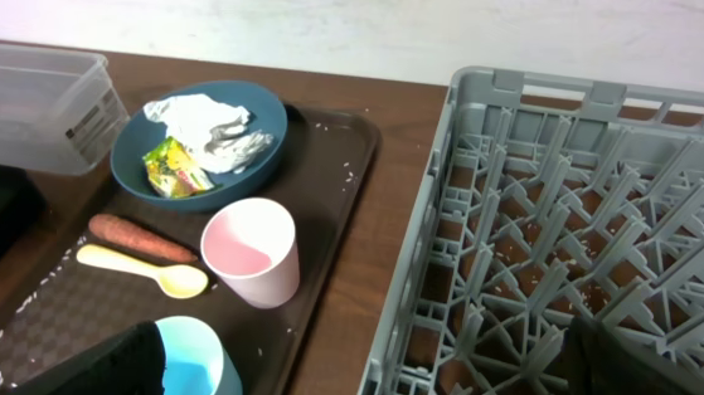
(1) I need the actual distance from the point at (349, 339) to the point at (155, 331), not the on-screen one.
Solution: about 0.283 m
(2) Check whether the point at (126, 351) lies at a greater depth than the point at (134, 255).
Solution: no
(3) Tell me how far into the scene the point at (155, 331) sits, measured from the camera.
Solution: about 0.093 m
(4) Is the point at (27, 161) in front of the point at (451, 189), as seen from the camera?
Solution: no
